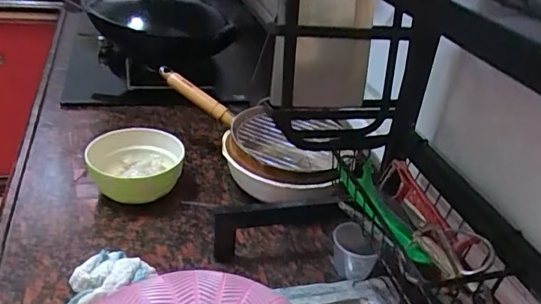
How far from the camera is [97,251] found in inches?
26.76

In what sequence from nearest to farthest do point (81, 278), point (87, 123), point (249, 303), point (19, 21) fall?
point (249, 303), point (81, 278), point (87, 123), point (19, 21)

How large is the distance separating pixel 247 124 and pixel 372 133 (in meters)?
0.244

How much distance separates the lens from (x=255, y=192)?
2.626 ft

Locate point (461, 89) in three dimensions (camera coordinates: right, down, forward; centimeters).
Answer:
(25.8, -8.5, 65.6)

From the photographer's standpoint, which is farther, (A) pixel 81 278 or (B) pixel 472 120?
(B) pixel 472 120

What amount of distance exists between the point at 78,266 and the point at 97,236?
85 mm

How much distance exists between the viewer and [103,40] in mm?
1354

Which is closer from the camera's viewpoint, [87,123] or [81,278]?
[81,278]

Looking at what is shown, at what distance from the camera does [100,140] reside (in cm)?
84.0

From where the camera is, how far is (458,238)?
0.538 m

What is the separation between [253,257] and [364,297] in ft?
0.541

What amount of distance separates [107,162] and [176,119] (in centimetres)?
22.4

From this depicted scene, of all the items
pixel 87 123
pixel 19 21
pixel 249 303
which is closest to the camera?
pixel 249 303

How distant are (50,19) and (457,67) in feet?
5.718

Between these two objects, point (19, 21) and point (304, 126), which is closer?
point (304, 126)

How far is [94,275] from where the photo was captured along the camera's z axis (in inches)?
23.80

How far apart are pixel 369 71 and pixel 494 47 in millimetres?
177

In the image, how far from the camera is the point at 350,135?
25.34 inches

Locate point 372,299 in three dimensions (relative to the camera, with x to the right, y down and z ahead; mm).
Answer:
(140, 203, 668)

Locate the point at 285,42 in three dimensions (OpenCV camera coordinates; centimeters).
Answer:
(1.7, -12.4, 54.7)

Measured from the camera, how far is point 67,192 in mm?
805

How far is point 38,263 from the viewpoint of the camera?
65.5 centimetres
